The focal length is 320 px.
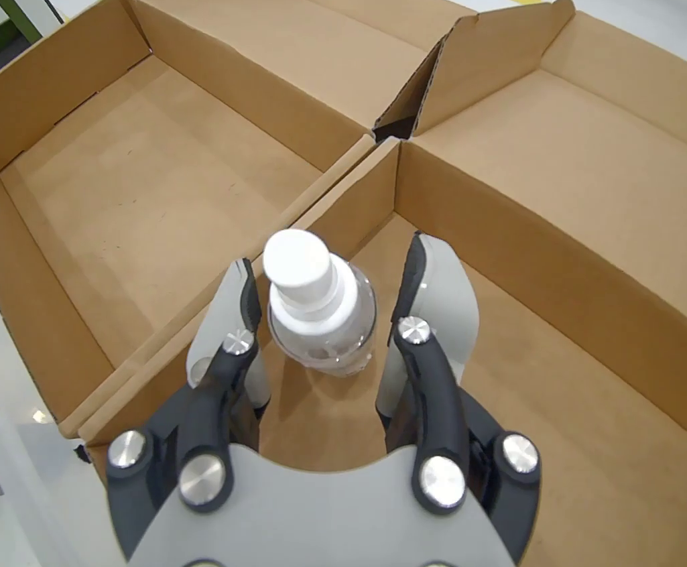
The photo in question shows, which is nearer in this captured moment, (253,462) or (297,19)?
(253,462)

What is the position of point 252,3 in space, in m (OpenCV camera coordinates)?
(-0.092, -0.280, 0.286)

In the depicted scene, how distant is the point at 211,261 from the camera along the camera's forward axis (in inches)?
8.85

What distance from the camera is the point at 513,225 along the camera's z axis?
0.514 ft

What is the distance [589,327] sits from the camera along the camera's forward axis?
0.550 ft

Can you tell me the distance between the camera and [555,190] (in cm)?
15.3

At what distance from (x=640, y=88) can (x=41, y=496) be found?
1.691 feet

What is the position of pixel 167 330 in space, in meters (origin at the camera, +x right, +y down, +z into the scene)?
(-0.081, 0.021, 0.145)

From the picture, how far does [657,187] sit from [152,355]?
0.927 ft

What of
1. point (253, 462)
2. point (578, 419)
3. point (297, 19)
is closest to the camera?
point (253, 462)

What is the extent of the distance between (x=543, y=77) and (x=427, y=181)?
166mm

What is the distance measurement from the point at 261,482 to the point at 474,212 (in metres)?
0.157

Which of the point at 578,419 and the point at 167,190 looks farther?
the point at 167,190

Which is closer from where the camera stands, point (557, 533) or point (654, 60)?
point (557, 533)

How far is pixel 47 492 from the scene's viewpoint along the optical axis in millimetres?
189

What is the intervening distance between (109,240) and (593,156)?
1.115ft

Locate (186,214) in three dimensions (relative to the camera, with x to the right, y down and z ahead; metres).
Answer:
(-0.123, -0.053, 0.239)

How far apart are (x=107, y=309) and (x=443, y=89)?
0.259 m

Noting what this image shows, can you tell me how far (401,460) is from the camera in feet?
0.210

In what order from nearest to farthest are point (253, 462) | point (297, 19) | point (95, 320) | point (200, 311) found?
point (253, 462), point (200, 311), point (95, 320), point (297, 19)

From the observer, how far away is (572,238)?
0.138 metres

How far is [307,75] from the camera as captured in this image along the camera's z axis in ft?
0.631

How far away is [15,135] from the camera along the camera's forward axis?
267 millimetres
